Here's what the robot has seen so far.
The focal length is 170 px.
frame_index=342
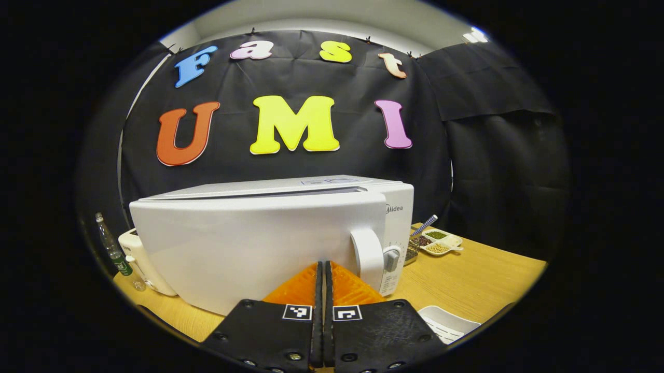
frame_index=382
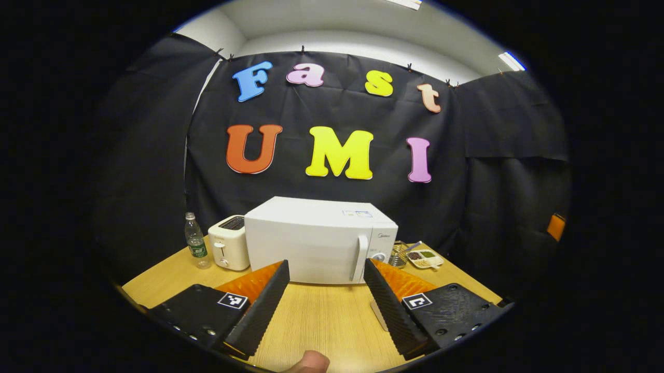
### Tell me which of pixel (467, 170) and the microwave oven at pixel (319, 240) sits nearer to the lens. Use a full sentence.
Between pixel (467, 170) and the microwave oven at pixel (319, 240), the one that comes first in depth is the microwave oven at pixel (319, 240).

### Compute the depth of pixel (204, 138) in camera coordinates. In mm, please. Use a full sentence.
Pixel (204, 138) appears at a camera distance of 700 mm.

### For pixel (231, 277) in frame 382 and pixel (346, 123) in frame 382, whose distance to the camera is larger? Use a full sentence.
Of pixel (231, 277) in frame 382 and pixel (346, 123) in frame 382, the one sitting further away is pixel (346, 123) in frame 382.

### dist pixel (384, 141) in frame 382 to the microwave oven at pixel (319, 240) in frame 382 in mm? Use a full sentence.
The distance from pixel (384, 141) in frame 382 to the microwave oven at pixel (319, 240) in frame 382 is 729 mm.

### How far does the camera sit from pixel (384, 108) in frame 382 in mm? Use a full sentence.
Pixel (384, 108) in frame 382 sits 835 mm from the camera.

